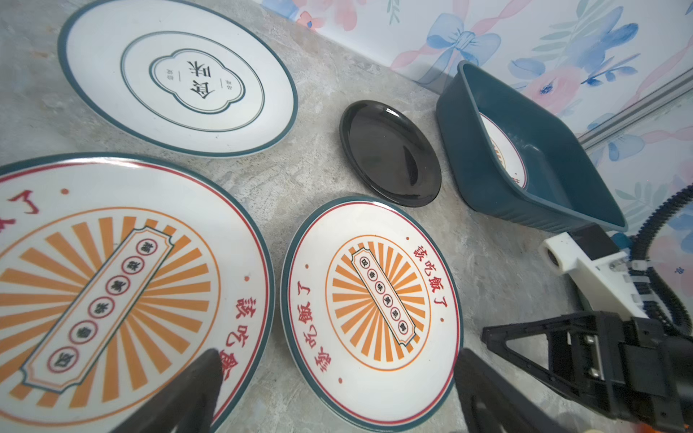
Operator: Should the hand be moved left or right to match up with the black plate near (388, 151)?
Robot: Right.
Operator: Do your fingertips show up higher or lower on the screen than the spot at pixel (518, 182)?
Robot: Lower.
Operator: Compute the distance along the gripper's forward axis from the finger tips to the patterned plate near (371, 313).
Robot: 9cm.
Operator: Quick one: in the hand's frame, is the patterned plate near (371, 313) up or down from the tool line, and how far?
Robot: Down 8cm.
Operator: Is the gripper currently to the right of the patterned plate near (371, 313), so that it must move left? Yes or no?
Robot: No.
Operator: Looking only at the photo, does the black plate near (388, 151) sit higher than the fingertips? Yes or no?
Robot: Yes.
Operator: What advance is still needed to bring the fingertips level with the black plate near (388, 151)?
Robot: 26cm.
